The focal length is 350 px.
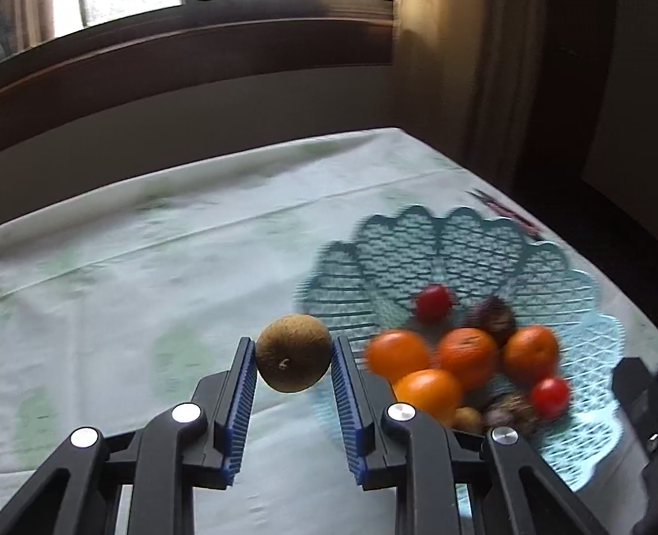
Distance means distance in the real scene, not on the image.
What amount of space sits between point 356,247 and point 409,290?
5.4cm

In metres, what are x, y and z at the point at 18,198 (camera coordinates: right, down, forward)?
(-0.600, -0.134, 0.459)

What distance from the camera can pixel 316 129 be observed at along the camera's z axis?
725 mm

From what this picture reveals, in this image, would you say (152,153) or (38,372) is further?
(152,153)

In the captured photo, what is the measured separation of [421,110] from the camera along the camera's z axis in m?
0.755

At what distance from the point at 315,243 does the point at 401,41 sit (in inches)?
24.82

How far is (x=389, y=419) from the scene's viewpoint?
0.077 m

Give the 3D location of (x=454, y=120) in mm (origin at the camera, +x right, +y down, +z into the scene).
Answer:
(299, -335, 715)

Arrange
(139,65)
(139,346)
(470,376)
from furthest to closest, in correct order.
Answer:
(139,65)
(139,346)
(470,376)

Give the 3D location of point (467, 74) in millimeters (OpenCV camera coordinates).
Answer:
(316, -416, 630)

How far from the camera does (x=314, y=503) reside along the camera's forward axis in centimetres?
15.0

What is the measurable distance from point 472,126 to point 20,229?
881 millimetres

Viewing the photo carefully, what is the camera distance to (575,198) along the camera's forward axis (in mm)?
1709

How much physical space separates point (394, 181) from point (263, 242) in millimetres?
178

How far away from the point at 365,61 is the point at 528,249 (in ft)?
2.100

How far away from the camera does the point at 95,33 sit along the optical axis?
1.461ft

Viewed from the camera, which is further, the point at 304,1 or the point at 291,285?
the point at 304,1

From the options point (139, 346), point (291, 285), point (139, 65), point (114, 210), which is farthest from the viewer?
point (139, 65)

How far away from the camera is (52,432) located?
0.501 feet

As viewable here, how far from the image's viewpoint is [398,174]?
0.401m

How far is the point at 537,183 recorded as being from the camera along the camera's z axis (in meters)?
1.492

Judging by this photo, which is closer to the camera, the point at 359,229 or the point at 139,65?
the point at 359,229

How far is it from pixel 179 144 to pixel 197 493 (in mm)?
616
